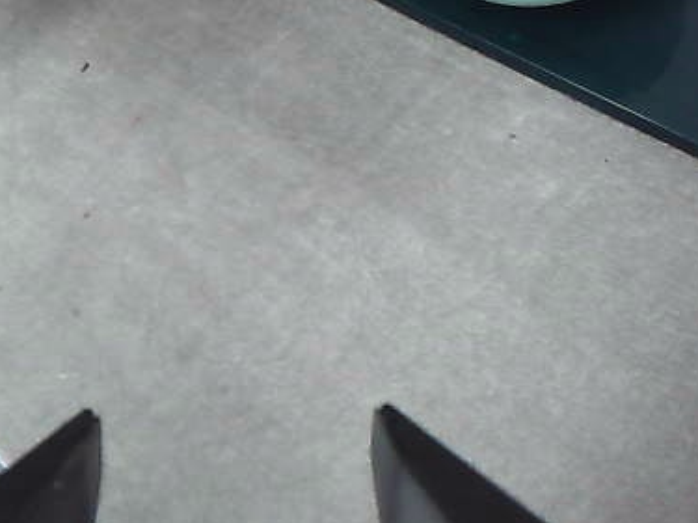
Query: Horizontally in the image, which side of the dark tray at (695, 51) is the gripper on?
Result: left
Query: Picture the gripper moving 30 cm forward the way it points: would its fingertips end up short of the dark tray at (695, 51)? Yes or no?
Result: no
